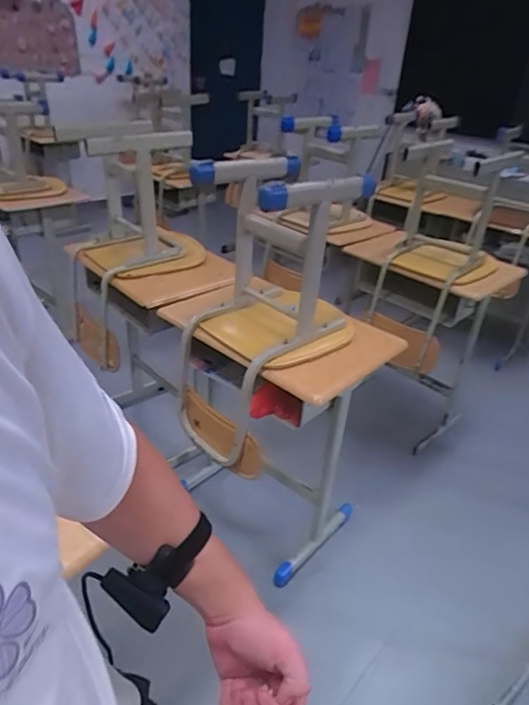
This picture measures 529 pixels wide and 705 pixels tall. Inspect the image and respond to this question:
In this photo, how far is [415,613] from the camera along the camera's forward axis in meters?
1.55

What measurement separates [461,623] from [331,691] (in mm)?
466

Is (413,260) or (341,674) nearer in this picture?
(341,674)

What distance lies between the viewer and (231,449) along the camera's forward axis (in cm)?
133.0

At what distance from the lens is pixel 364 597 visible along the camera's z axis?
5.198 feet

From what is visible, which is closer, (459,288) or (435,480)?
(459,288)

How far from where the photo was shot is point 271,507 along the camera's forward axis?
1.70 m

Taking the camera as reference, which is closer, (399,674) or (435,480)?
(399,674)

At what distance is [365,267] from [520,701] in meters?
1.55

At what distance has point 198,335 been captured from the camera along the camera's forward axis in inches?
54.47

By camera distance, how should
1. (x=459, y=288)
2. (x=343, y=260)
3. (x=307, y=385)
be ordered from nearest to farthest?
1. (x=307, y=385)
2. (x=459, y=288)
3. (x=343, y=260)

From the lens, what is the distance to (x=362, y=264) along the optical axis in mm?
2121

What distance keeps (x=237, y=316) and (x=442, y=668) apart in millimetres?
1155

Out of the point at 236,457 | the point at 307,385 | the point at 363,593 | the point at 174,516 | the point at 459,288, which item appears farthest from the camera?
the point at 459,288

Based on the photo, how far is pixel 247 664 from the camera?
471 millimetres

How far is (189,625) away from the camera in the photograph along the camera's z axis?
4.339ft

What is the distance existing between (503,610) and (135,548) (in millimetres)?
1513

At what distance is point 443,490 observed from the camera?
194.1 cm

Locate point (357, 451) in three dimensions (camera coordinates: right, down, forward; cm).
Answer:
(38.2, 40.6, 203.4)

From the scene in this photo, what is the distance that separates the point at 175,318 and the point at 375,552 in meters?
1.07

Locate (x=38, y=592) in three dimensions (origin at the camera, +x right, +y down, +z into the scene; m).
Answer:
(-0.106, 0.113, 0.231)

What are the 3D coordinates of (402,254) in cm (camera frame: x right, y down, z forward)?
(55.2, -39.2, 197.8)

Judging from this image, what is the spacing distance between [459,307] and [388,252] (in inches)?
14.26
